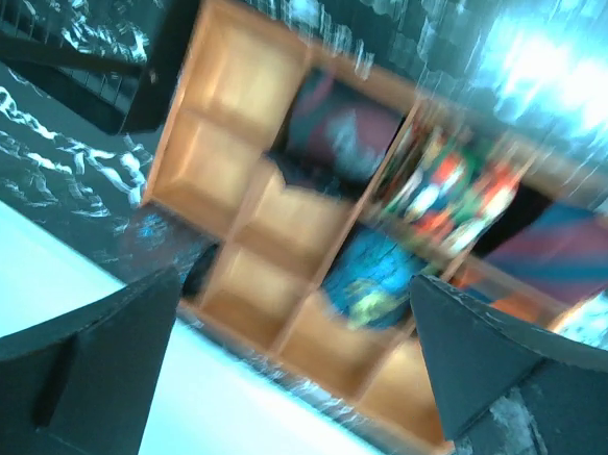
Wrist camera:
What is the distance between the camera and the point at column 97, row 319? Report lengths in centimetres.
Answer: ~9.4 cm
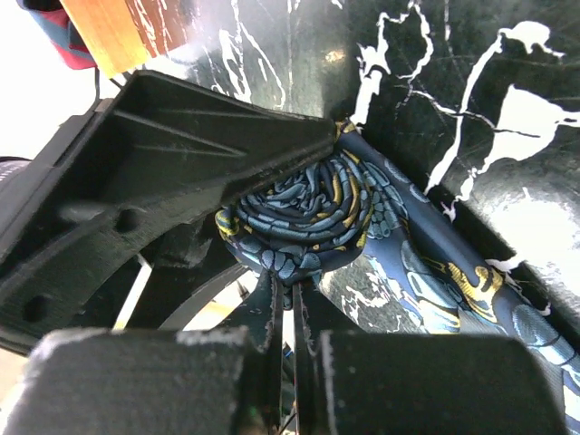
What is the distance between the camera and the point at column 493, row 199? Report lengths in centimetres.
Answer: ~9.9 cm
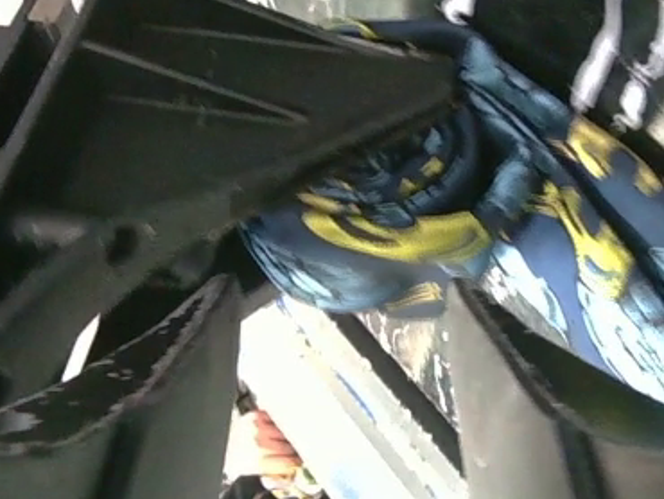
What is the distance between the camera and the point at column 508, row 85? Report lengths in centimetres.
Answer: ~14.6 cm
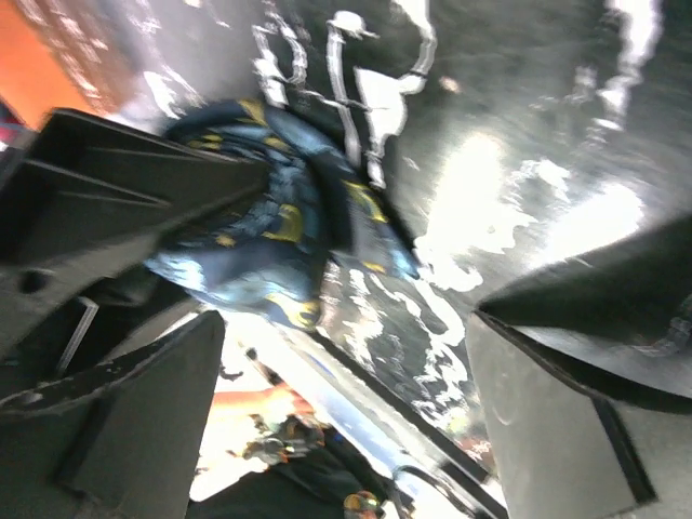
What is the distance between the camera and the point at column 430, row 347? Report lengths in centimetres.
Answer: ~20.2 cm
